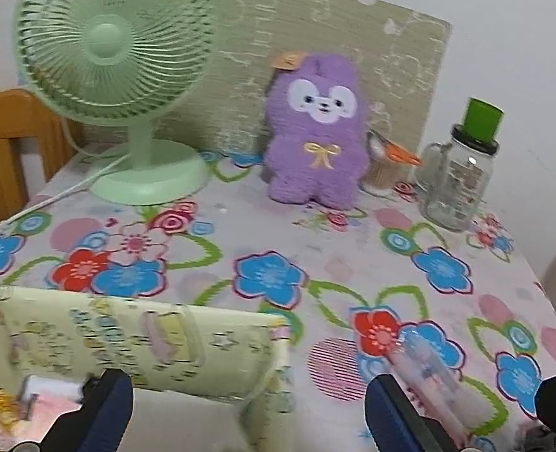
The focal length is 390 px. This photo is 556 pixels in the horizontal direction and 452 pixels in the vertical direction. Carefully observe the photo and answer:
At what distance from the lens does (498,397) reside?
293 mm

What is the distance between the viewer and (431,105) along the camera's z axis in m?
0.576

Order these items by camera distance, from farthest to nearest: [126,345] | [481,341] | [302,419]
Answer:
1. [481,341]
2. [302,419]
3. [126,345]

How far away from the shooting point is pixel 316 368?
30.0cm

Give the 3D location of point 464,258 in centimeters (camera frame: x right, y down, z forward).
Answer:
(24.9, 3.7, 47.5)

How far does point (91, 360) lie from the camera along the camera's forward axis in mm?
216

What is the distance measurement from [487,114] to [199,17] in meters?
0.367

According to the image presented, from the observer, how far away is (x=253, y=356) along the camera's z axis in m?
0.219

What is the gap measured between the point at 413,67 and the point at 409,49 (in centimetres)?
2.9

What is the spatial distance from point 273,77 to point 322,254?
0.291 m

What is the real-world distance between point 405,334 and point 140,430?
0.266m

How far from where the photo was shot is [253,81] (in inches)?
22.13

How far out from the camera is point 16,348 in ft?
0.698

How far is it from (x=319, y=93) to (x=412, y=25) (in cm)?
19.9

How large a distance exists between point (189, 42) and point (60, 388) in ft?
1.064

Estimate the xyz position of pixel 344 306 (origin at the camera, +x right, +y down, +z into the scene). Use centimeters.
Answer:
(6.5, 7.6, 36.7)

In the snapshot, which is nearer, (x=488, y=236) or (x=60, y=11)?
(x=60, y=11)

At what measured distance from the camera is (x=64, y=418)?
7.5 cm

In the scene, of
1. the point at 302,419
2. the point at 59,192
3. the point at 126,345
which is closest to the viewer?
the point at 126,345

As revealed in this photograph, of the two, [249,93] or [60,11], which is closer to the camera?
[60,11]

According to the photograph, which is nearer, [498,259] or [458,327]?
[458,327]

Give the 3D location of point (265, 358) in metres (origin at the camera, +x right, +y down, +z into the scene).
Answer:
(-0.006, 0.075, 0.212)

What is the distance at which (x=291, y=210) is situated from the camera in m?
0.499
